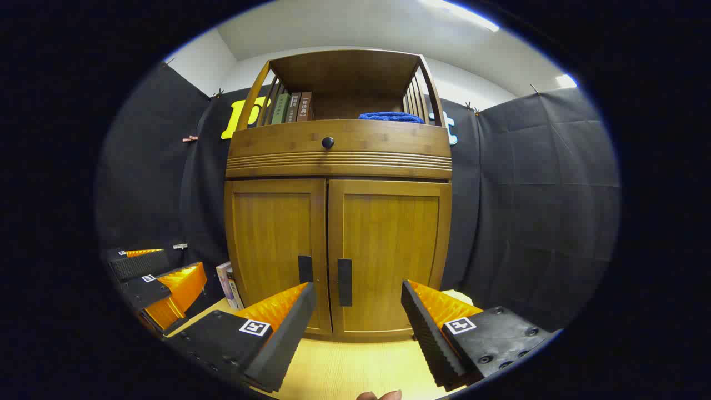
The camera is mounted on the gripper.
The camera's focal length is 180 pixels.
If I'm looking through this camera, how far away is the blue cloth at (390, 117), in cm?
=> 44.5
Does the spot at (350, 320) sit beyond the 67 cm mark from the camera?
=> no
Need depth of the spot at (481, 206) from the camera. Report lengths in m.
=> 1.011
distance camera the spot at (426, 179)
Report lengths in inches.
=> 14.5
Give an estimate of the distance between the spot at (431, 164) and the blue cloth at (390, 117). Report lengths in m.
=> 0.212
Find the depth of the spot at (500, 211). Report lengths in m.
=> 0.854
